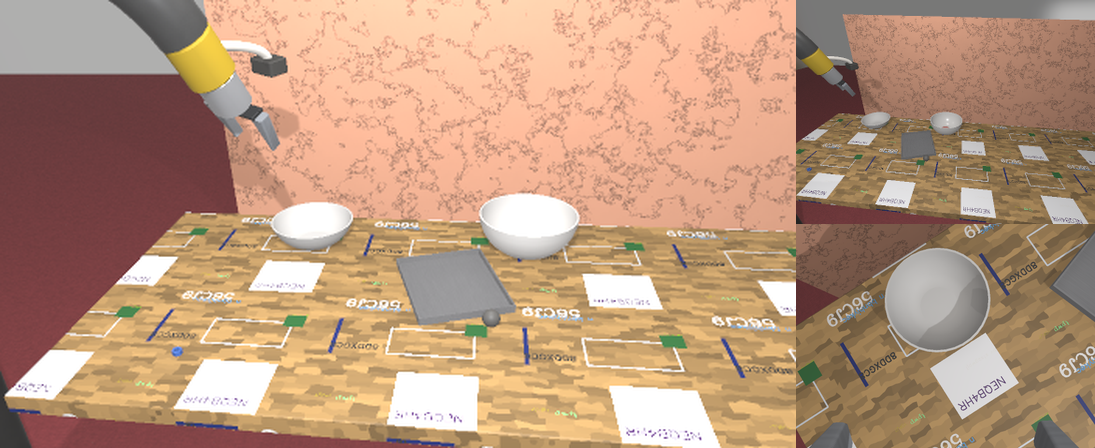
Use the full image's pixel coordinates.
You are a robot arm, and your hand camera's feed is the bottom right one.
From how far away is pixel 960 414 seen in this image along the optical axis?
316mm

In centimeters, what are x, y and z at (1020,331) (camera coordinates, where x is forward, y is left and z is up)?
(32.1, -11.9, 0.7)

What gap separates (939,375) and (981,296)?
13.7 centimetres

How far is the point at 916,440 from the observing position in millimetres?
316

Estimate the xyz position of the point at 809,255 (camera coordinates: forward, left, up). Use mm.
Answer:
(586, 390, 230)

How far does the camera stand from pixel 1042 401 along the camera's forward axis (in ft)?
1.027

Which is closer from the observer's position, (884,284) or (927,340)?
(927,340)

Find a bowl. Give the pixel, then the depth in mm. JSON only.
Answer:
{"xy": [937, 300], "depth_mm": 325}

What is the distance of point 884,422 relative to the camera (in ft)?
1.048

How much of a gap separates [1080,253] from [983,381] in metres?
0.247

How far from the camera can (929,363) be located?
1.059ft

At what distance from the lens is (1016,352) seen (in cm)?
31.9

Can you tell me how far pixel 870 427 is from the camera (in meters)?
0.320

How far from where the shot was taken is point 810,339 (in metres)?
0.332

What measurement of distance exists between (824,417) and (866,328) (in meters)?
0.154

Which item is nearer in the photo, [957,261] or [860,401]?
[957,261]

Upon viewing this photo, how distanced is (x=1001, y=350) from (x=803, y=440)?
0.343 meters
